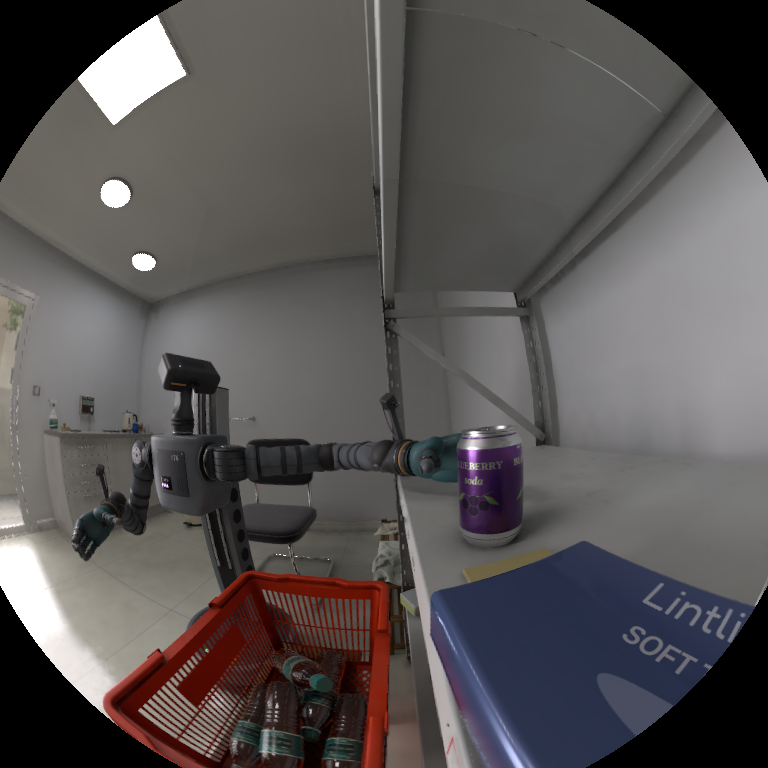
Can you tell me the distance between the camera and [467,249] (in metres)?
0.562

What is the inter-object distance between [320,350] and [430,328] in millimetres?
1002

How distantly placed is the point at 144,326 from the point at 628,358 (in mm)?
4175

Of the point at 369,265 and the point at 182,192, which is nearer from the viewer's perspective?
the point at 182,192

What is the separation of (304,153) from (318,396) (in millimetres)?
1889

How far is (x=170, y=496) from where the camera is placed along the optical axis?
50.0 centimetres

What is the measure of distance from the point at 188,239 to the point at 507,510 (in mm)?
2718

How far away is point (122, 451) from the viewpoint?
1494mm

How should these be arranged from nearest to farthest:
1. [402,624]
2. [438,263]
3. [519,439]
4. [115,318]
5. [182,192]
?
[519,439], [438,263], [402,624], [182,192], [115,318]

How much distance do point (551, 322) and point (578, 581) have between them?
82.3 centimetres

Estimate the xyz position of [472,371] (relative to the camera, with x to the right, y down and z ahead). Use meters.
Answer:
(0.547, -0.077, 1.552)

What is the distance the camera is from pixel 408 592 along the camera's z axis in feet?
1.988

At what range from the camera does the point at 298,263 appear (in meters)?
2.395

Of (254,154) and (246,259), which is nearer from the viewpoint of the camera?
(254,154)

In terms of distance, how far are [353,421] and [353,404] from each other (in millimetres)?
144

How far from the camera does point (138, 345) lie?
222.6 cm

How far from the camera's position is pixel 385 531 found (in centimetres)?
114.1

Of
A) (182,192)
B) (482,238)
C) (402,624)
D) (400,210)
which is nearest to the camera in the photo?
(400,210)

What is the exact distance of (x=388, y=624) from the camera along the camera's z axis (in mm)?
278

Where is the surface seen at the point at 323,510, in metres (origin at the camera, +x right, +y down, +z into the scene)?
(-0.532, 1.112, 2.072)

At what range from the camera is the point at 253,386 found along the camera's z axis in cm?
222.8

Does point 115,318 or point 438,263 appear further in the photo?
point 115,318

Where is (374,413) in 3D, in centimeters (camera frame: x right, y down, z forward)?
(-8.0, 24.8, 218.6)
